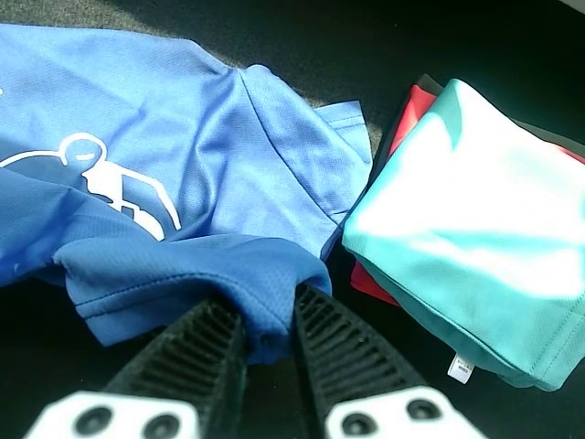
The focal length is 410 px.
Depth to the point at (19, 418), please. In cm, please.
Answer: 25 cm
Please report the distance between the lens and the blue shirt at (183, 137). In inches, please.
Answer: 11 in
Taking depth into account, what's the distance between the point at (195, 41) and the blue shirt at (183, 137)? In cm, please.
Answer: 7 cm
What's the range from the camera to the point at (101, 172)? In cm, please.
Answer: 26 cm
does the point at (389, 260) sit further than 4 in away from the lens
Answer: Yes
